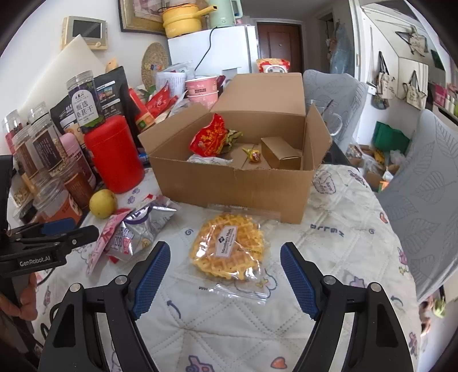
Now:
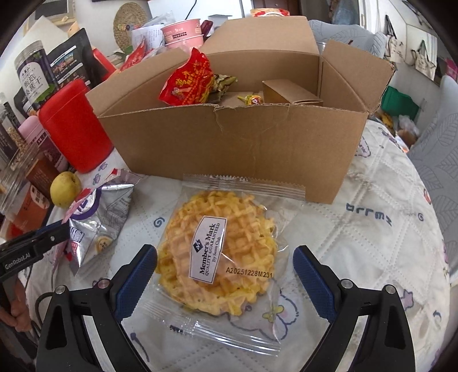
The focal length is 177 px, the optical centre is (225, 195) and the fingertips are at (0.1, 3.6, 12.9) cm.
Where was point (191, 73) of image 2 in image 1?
[212, 132]
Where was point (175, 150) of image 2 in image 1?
[206, 187]
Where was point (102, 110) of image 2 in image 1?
[150, 151]
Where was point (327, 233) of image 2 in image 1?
[296, 241]
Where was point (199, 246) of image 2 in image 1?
[222, 239]
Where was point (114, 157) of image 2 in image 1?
[145, 185]
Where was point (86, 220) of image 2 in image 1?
[136, 225]
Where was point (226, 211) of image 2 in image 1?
[236, 224]
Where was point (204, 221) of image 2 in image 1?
[225, 227]
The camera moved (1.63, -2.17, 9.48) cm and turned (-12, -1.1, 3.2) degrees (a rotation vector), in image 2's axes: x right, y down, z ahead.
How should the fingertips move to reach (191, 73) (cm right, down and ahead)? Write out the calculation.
Match in image 1: (212, 132)
Lens distortion: too large to triangulate
Depth: about 18.2 cm
Right of the camera: about -4.3 cm
Down from the camera: about -15.4 cm
From the fingertips = (right, down, depth) - fingertips = (-4.3, -15.4, 18.2) - (0.1, 3.6, 12.9) = (-4.4, -19.0, 5.3) cm
Between the fingers? no
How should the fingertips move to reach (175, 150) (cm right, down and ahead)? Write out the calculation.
Match in image 1: (206, 187)
Lens distortion: too large to triangulate
Depth: about 13.4 cm
Right of the camera: about -4.0 cm
Down from the camera: about -3.6 cm
From the fingertips = (right, down, depth) - fingertips = (-4.0, -3.6, 13.4) - (0.1, 3.6, 12.9) = (-4.1, -7.2, 0.5) cm
Between the fingers? no
